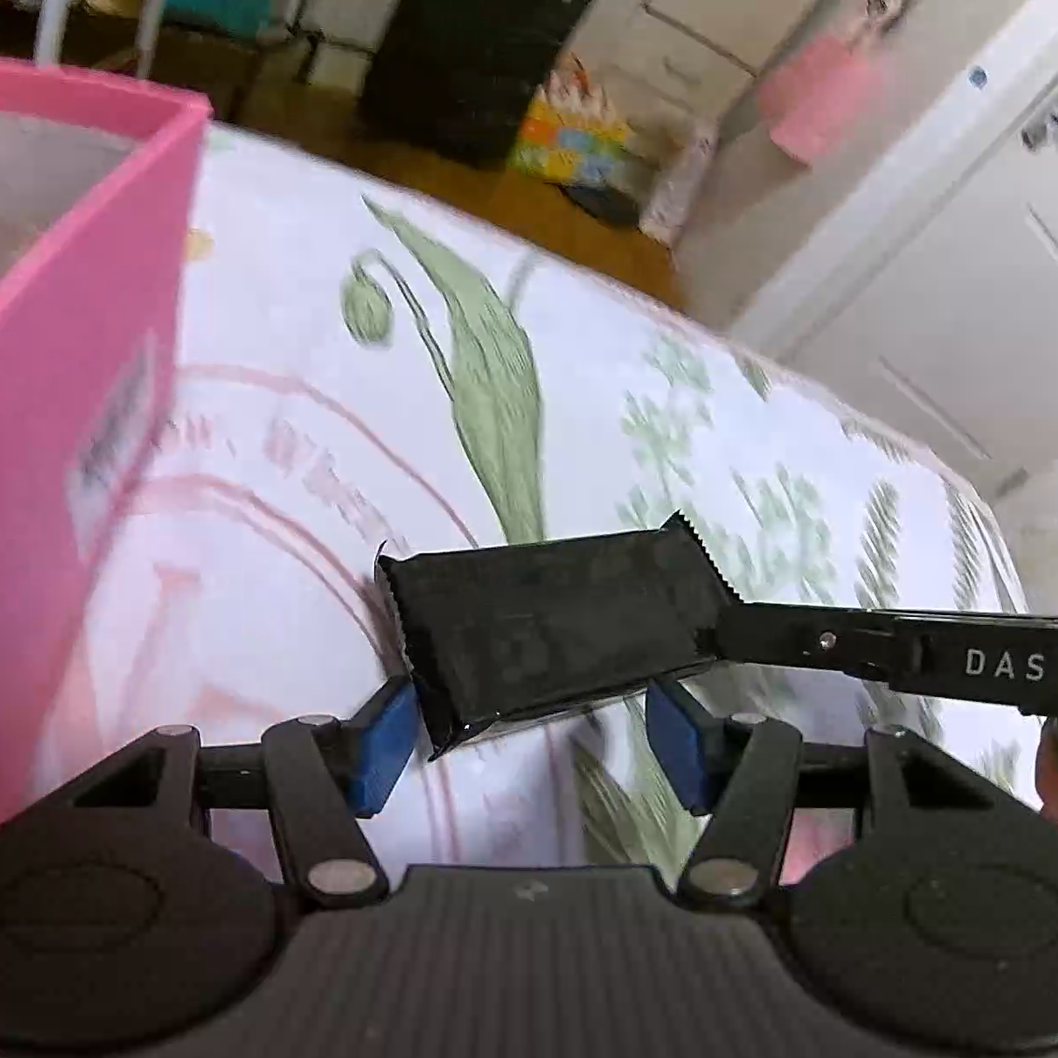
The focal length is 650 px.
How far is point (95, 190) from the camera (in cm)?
7.6
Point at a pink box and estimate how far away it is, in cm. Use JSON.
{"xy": [73, 335], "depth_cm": 8.7}
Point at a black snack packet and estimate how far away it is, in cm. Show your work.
Pixel: (512, 633)
Edges: (543, 543), (593, 700)
Span in pixels = √((593 − 543)² + (700 − 543)²) = 165 px
Physical span ≈ 4.5 cm
Distance = focal length × physical span / span in pixels = 650 × 4.5 / 165 = 17.7 cm
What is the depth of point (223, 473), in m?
0.180
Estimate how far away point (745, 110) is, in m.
1.288
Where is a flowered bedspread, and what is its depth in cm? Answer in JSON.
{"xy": [401, 378], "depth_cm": 23.2}
